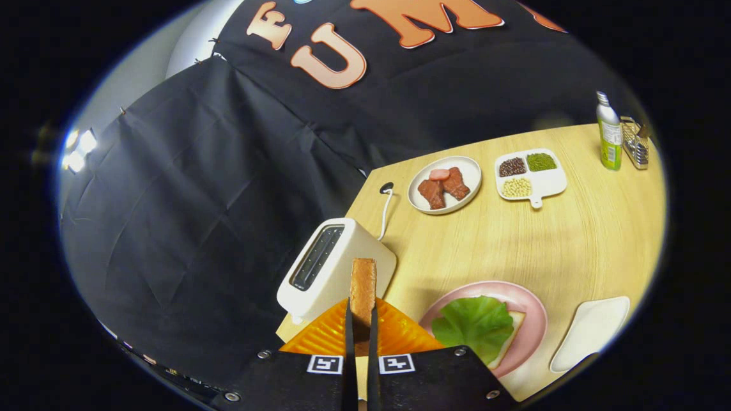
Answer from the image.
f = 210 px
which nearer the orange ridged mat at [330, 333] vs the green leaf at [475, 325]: the orange ridged mat
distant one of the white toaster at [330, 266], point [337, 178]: point [337, 178]
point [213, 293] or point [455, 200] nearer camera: point [455, 200]
